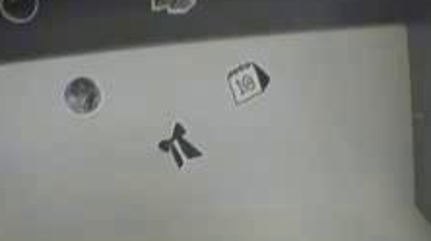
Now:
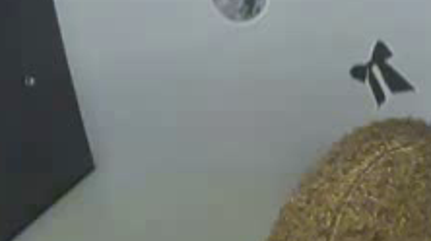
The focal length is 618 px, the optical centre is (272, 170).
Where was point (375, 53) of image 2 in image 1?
[175, 131]
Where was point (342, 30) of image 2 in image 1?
[152, 117]
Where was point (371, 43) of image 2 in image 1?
[172, 124]
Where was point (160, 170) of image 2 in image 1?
[20, 227]
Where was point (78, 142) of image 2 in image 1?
out of view
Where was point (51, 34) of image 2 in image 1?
out of view
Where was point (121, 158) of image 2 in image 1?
out of view
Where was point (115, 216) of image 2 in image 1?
out of view
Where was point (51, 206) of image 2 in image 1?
out of view
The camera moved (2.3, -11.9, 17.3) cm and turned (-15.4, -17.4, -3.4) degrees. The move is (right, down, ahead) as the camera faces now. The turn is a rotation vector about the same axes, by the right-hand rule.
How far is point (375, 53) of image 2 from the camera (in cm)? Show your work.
Match in image 1: (175, 131)
Lens distortion: too large to triangulate
Depth by eye ≈ 41.0 cm
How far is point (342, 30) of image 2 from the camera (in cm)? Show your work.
Match in image 1: (152, 117)
Lens distortion: too large to triangulate
Depth by eye ≈ 41.0 cm
